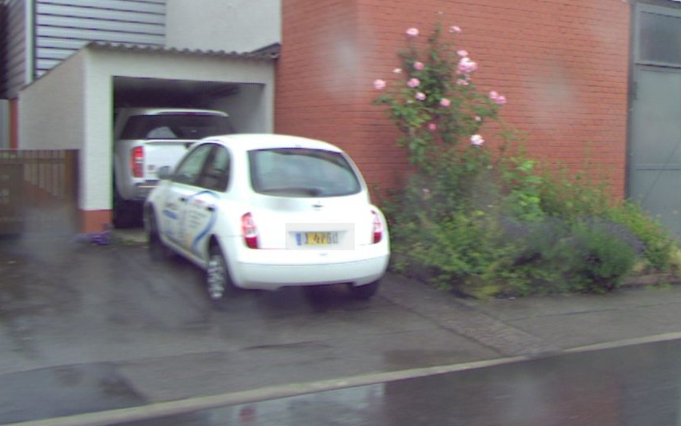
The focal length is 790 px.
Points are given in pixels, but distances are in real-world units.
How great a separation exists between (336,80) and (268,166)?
9.61 feet

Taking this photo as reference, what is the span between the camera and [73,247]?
10245mm

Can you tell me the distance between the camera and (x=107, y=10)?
15.9 meters

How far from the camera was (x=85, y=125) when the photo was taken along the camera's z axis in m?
10.5

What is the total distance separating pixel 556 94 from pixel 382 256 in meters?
4.99

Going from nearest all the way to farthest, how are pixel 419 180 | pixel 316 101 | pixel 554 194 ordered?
1. pixel 419 180
2. pixel 316 101
3. pixel 554 194

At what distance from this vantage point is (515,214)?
892 cm

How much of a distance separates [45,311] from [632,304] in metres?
7.38

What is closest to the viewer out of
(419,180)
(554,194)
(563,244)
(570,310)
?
(570,310)

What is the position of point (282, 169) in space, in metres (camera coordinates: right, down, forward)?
(-0.53, -0.39, 7.30)

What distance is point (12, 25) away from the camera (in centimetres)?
1826

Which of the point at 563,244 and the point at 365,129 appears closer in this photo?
the point at 563,244

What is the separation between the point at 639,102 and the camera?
11.8 metres

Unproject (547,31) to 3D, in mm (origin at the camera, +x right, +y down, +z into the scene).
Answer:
(2942, -2469, 10907)

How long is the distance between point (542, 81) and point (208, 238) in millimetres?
5817

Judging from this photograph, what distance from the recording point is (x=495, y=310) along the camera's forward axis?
26.3 ft

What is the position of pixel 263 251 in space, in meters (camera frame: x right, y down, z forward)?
(-0.67, 0.31, 6.95)

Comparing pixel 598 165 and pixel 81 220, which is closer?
pixel 81 220

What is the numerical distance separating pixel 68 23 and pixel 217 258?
10292 mm

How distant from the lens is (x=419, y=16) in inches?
389

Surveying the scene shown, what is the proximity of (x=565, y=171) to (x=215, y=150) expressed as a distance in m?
6.04

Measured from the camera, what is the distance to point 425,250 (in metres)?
8.29

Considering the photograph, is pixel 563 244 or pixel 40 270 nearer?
pixel 563 244
